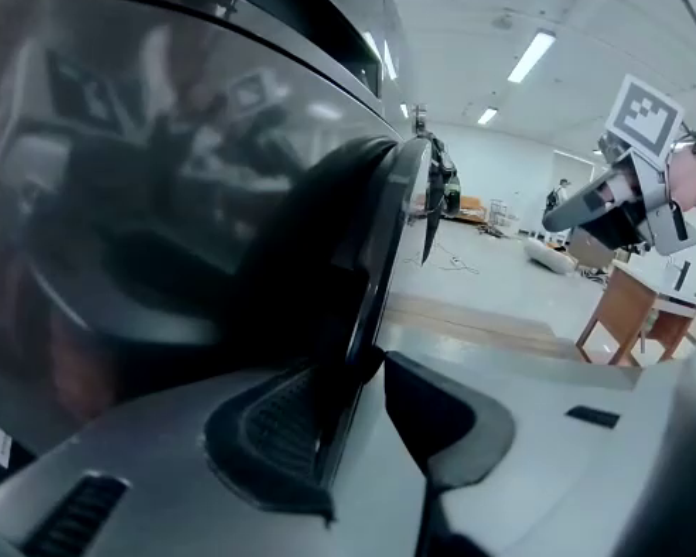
the surface at (519, 228) z distance from camera (metres)	4.78
3D dist the surface at (521, 352) to the surface at (418, 348) (metres)	0.65
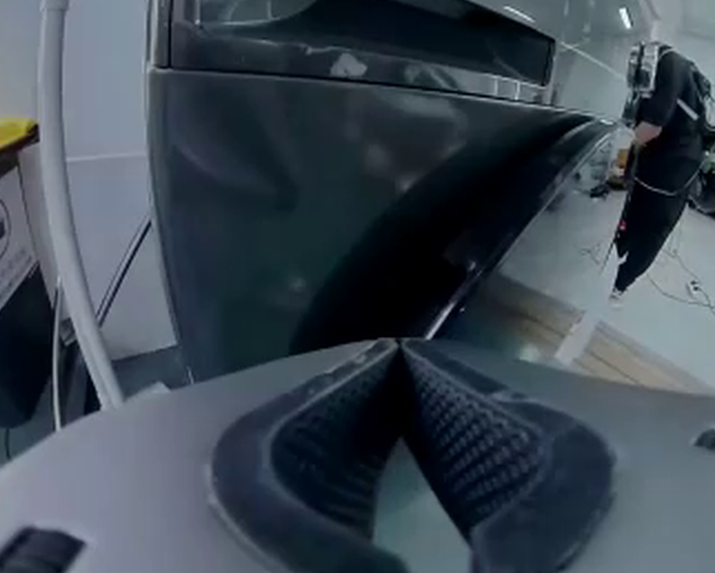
the surface at (154, 87) z distance from camera (metres)	0.08
3D dist the surface at (154, 87) to the surface at (491, 47) (metres)	0.15
